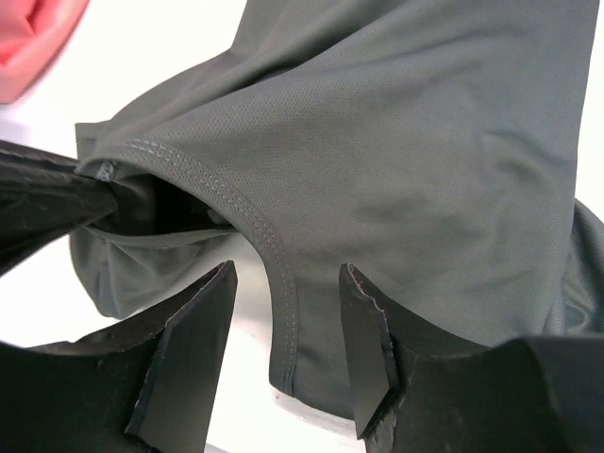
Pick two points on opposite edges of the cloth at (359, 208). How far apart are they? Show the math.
Actual size ≈ 22.2 cm
Opposite edges: (121, 208), (583, 208)
Size in pixels = 583 - 121 = 462 px
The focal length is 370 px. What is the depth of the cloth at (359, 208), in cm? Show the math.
Depth = focal length × actual size / size in pixels = 370 × 22.2 / 462 = 17.8 cm
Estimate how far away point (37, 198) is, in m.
0.117
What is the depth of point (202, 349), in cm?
10.4
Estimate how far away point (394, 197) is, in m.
0.188
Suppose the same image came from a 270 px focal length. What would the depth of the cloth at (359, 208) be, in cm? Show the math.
Depth = focal length × actual size / size in pixels = 270 × 22.2 / 462 = 13.0 cm
